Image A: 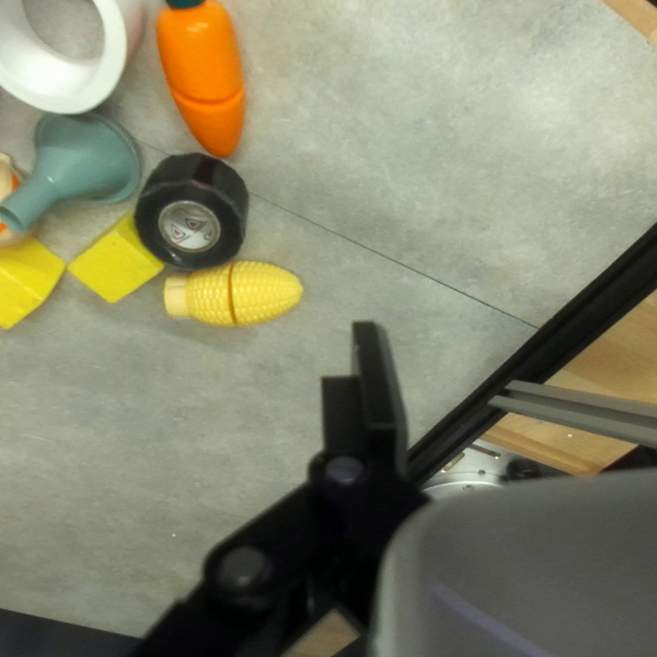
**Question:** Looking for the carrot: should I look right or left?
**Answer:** Left.

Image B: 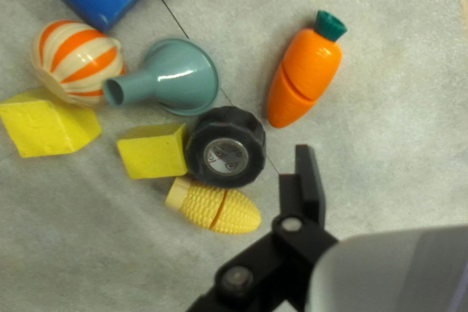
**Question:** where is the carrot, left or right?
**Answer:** Right.

